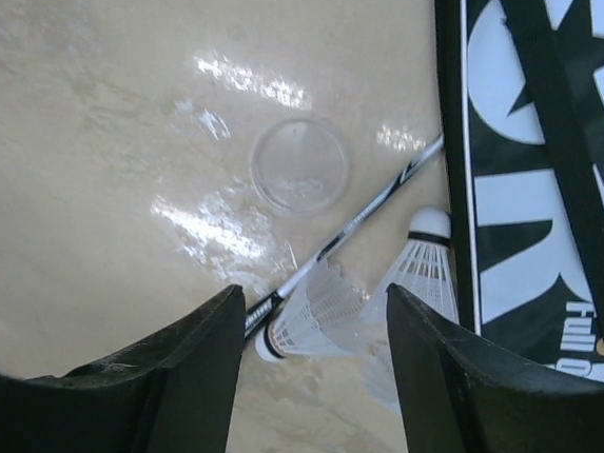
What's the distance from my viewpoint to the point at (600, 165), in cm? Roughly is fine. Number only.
22
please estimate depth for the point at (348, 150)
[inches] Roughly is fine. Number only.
11
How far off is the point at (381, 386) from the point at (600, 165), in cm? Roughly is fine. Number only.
18
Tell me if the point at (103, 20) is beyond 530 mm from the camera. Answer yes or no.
No
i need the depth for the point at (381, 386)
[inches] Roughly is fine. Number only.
10
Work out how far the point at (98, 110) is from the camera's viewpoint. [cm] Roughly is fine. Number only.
31
